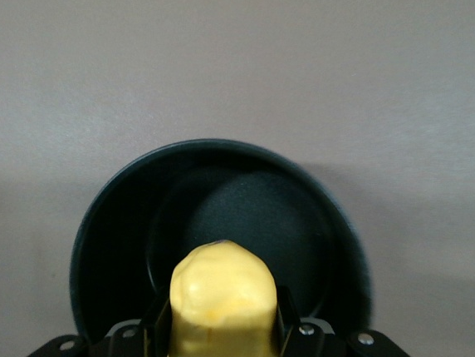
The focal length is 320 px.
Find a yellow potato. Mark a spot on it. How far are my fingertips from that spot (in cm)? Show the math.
Where the fingertips would meet: at (225, 301), depth ≈ 16.4 cm
Yellow potato: at (222, 287), depth ≈ 12.4 cm
Forward = object depth - fingertip depth = 12.4 - 16.4 = -4.0 cm
Right of the fingertips ≈ 0.2 cm
Down from the fingertips ≈ -2.0 cm
Straight-line distance = √(forward² + right² + down²) = √((-4.0)² + 0.2² + (-2.0)²) = 4.5 cm
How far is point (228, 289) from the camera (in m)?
0.12
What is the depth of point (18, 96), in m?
0.29
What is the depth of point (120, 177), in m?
0.18
